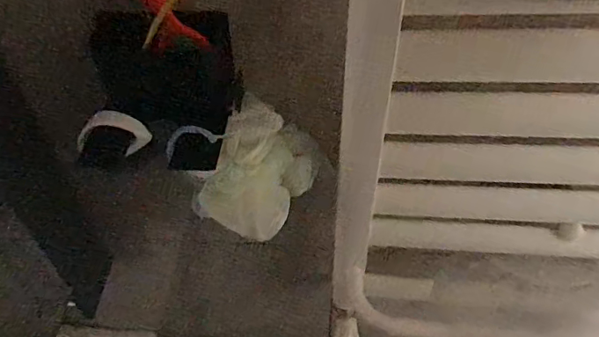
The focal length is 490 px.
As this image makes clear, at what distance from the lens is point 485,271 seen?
24.12 inches

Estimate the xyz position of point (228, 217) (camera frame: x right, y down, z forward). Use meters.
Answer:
(-0.075, 0.051, 0.506)

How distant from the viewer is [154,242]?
2.619 feet

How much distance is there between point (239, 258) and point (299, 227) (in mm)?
130

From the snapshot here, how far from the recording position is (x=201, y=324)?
0.949m

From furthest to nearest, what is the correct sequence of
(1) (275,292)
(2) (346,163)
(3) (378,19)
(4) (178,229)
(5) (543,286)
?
1. (1) (275,292)
2. (4) (178,229)
3. (5) (543,286)
4. (2) (346,163)
5. (3) (378,19)

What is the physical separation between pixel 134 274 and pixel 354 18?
596mm

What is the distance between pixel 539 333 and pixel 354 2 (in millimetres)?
417

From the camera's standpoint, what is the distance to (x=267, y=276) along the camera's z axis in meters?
0.969

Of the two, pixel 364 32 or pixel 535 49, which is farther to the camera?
pixel 535 49

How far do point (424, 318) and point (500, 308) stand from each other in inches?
3.41

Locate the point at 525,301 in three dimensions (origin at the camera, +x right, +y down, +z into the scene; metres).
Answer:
(0.252, 0.150, 0.576)

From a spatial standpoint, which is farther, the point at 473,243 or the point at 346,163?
the point at 473,243

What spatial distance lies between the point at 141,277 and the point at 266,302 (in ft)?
0.885

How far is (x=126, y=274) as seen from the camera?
0.794m

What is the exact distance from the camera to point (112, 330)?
873 millimetres

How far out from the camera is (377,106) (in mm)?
458

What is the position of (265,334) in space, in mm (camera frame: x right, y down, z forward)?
(-72, 336, 988)

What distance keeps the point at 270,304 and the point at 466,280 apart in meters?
0.470

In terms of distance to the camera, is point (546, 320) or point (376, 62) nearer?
point (376, 62)

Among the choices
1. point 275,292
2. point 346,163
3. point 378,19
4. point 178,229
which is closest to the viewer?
point 378,19

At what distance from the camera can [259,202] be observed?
0.518m

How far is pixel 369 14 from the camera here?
0.395 metres
